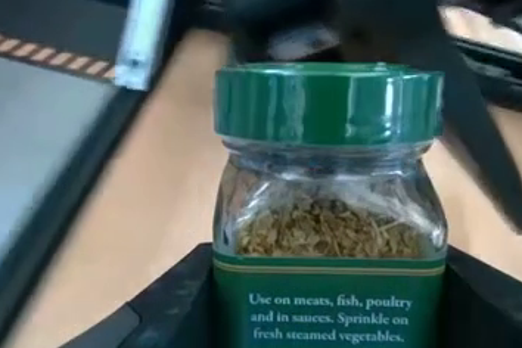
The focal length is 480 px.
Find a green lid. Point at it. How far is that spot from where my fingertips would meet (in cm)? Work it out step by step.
Where the fingertips would meet: at (314, 271), depth ≈ 10.9 cm
Green lid: at (319, 105), depth ≈ 7.3 cm
Ahead = object depth − fingertip depth = 7.3 − 10.9 = -3.6 cm
Right of the fingertips ≈ -0.3 cm
Down from the fingertips ≈ -3.1 cm
Distance = √(ahead² + right² + down²) = √((-3.6)² + (-0.3)² + (-3.1)²) = 4.8 cm
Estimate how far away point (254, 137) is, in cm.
7.8
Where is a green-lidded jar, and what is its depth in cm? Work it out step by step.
Position in the image: (329, 223)
Opposite edges: (214, 258), (444, 258)
Size in the image = 444 − 214 = 230 px
Real size ≈ 3.9 cm
Depth = focal length × real size ÷ size in the image = 480 × 3.9 ÷ 230 = 8.1 cm
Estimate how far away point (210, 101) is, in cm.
36.2
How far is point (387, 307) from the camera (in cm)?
7.9
